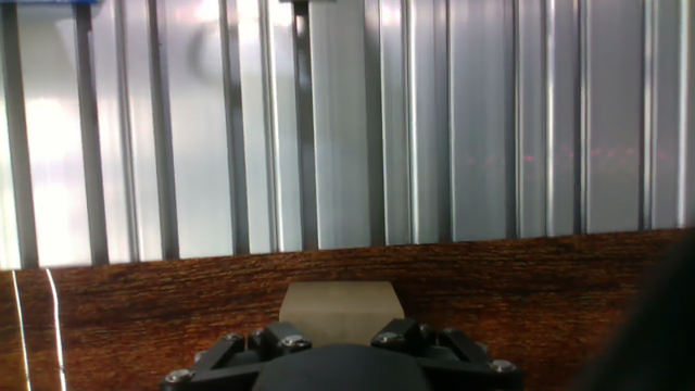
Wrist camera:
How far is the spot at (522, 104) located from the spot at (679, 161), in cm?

~10.0 cm.

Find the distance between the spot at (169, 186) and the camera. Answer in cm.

~28.3 cm.

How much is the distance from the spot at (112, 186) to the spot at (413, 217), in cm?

~17.4 cm.

